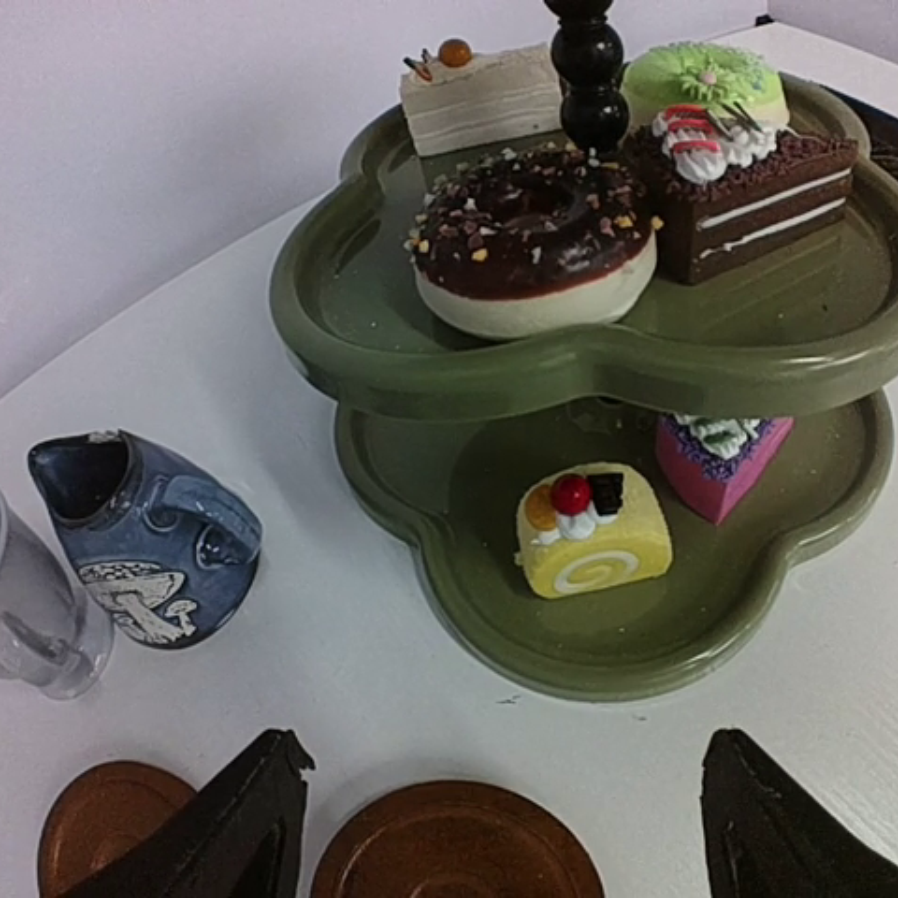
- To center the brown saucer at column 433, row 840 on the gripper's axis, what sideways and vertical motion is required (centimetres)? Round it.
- The in-plane displacement from the gripper axis to the brown saucer at column 433, row 840 amounts to 3 centimetres left and 13 centimetres down.
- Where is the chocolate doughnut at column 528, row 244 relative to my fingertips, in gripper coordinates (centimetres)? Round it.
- Shift 1 centimetre right, 7 centimetres up and 9 centimetres forward.
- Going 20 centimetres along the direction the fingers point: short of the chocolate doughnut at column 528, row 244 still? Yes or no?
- No.
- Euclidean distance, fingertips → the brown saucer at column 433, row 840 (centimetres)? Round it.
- I estimate 15 centimetres.
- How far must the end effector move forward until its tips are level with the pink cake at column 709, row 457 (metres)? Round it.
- About 0.17 metres along the axis.
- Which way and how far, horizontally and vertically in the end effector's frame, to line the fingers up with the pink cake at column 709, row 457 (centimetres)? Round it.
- In the tool frame, pointing the fingers straight at the pink cake at column 709, row 457 calls for a shift of 8 centimetres right and 3 centimetres down.
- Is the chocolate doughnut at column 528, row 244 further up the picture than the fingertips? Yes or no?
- Yes.
